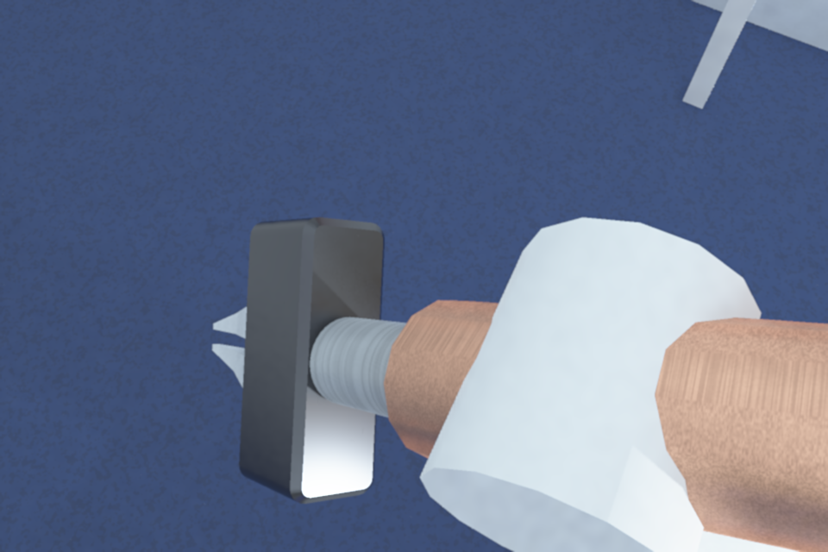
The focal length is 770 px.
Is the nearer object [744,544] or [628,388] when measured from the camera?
[628,388]

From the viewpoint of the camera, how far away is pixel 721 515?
0.203 metres

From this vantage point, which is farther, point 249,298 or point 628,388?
point 249,298

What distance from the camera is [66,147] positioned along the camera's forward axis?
188.3 centimetres

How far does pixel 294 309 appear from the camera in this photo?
34.9 centimetres

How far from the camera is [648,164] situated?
6.133ft

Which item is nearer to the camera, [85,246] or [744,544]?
[744,544]

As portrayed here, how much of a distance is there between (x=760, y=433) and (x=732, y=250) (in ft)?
5.542

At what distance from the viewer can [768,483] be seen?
0.628ft

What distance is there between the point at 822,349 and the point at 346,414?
0.709 feet

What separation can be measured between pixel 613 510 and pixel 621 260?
0.239 feet

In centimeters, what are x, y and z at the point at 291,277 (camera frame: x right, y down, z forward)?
(-5.6, 0.1, 35.2)

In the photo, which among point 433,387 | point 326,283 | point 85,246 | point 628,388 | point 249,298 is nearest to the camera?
point 628,388

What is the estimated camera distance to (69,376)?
5.236ft

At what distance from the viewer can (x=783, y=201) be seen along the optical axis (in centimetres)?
181.9

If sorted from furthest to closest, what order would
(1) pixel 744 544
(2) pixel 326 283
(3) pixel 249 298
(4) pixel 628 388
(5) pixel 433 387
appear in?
(1) pixel 744 544 > (3) pixel 249 298 > (2) pixel 326 283 > (5) pixel 433 387 > (4) pixel 628 388

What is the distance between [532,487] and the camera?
0.194 metres

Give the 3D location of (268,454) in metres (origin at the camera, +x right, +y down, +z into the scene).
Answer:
(-0.068, 0.084, 0.361)

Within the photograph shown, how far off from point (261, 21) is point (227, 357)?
183.7 cm

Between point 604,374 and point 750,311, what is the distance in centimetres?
6.1

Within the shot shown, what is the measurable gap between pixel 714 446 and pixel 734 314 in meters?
0.048

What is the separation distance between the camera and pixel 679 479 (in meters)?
0.202

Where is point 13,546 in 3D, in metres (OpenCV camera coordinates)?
(-0.745, 0.503, 1.433)
